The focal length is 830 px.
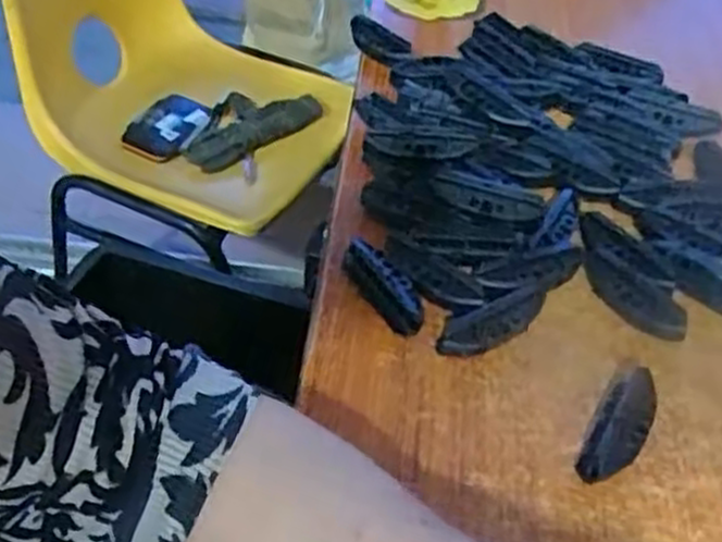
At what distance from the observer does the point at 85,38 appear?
1138mm

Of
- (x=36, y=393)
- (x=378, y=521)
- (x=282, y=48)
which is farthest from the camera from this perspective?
(x=282, y=48)

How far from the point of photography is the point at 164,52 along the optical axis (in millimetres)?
1190

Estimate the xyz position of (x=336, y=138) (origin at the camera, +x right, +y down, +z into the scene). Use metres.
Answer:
(-0.034, -0.183, 1.155)

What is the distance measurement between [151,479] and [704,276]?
1.100 ft

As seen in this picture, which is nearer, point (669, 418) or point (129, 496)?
point (129, 496)

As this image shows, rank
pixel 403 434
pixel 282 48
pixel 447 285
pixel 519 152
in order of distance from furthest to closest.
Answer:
pixel 282 48, pixel 519 152, pixel 447 285, pixel 403 434

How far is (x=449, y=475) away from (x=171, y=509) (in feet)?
0.466

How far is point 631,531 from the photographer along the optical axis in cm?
39.7

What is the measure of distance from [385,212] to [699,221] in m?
0.194

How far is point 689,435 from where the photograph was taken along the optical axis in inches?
17.22

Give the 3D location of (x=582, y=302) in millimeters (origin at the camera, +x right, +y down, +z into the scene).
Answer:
(131, 18, 502)

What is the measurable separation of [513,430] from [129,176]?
0.734 m

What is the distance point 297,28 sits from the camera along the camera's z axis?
1.240 meters

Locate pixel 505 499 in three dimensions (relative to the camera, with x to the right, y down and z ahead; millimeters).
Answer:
(69, 110, 406)

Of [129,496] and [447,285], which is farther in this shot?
[447,285]

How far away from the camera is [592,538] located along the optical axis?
1.293 ft

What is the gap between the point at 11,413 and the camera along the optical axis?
286mm

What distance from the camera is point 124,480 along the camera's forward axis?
0.331m

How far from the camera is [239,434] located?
1.148 feet

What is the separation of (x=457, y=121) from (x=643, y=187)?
131mm

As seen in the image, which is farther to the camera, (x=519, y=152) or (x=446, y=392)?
(x=519, y=152)

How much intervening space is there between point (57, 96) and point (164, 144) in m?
0.166
